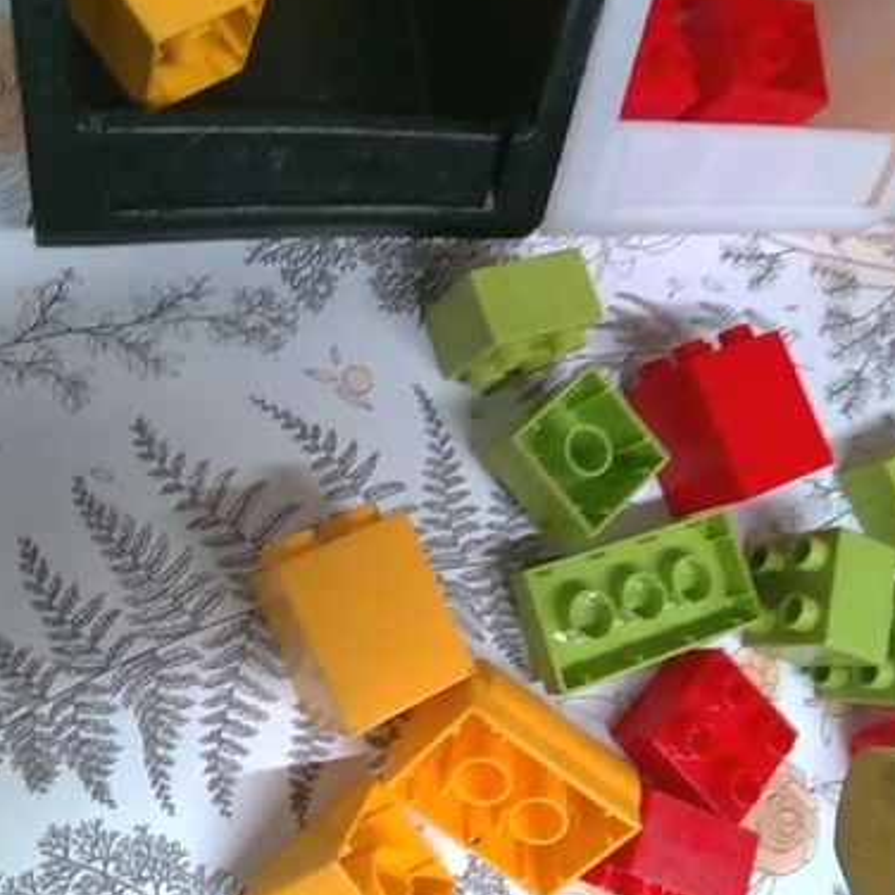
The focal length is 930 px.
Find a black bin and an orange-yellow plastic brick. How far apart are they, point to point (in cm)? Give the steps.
Black bin: at (270, 148), depth ≈ 20.0 cm
Orange-yellow plastic brick: at (486, 760), depth ≈ 19.8 cm
Gap across the image ≈ 13.9 cm
Depth gap = 20.0 - 19.8 = 0.2 cm
Total distance = √(gap across the image² + depth gap²) = √(13.9² + 0.2²) = 13.9 cm
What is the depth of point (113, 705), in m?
0.205
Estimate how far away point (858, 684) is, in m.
0.241
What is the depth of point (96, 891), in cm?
19.7
